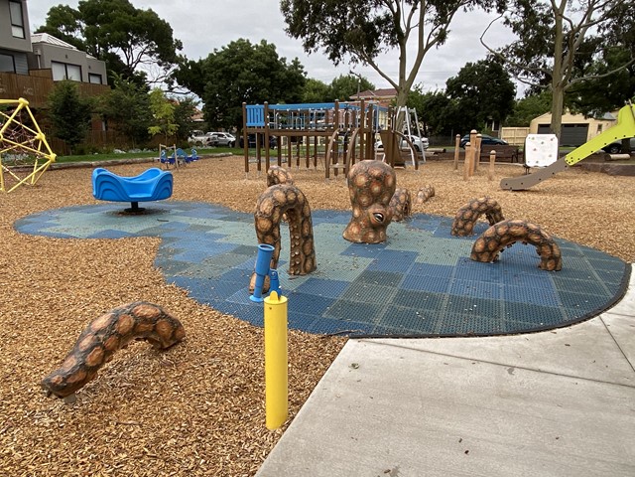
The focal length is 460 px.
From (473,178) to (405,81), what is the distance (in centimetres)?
992

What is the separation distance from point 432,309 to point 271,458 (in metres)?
2.30

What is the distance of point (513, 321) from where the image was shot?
151 inches

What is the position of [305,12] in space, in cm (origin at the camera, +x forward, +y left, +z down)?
(2205, 60, -1086)

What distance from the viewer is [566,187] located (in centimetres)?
1263

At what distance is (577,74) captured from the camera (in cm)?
2505

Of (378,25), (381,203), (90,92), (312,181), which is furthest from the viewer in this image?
(90,92)

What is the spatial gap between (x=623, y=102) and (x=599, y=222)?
22.0 m

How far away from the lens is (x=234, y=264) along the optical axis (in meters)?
5.41

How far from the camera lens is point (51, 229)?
7.39 meters

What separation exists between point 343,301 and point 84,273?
2954mm

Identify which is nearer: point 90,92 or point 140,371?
point 140,371

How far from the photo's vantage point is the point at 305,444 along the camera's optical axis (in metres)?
2.30

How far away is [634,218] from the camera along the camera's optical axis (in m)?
8.19

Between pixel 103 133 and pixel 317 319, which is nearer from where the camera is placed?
pixel 317 319

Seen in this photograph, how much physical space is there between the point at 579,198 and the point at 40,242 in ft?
35.6

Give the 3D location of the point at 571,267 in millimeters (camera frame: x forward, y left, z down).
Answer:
(5344, -2968, 341)

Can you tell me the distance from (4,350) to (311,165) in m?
17.3

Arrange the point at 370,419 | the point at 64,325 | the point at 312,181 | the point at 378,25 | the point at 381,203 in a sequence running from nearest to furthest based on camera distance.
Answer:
the point at 370,419 → the point at 64,325 → the point at 381,203 → the point at 312,181 → the point at 378,25

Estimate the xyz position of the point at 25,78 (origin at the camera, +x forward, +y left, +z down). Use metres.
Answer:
(22.86, 14.58, -7.99)

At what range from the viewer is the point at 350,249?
6.09 m

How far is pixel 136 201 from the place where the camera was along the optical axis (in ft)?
27.4

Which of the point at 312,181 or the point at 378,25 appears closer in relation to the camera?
the point at 312,181
